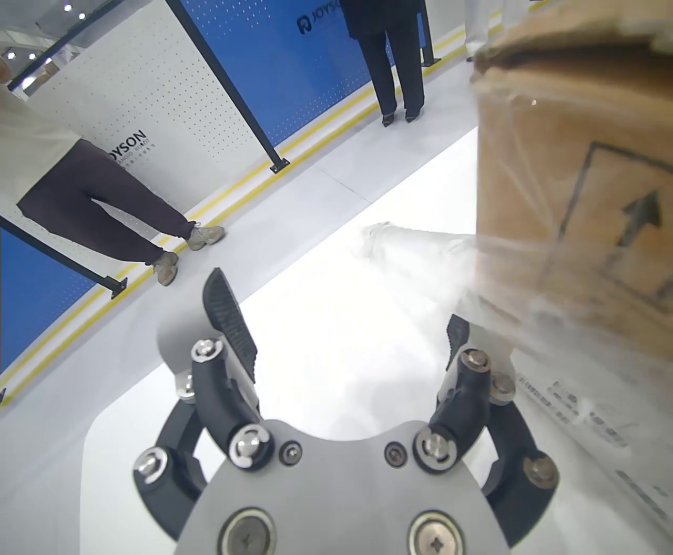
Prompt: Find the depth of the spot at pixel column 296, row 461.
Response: about 0.2 feet

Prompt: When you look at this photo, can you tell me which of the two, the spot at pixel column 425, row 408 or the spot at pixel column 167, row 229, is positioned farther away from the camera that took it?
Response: the spot at pixel column 167, row 229

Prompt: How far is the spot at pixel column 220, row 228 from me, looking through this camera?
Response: about 5.2 feet

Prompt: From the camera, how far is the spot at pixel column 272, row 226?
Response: about 4.8 feet

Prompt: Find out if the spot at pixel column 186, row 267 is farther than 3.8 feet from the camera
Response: yes

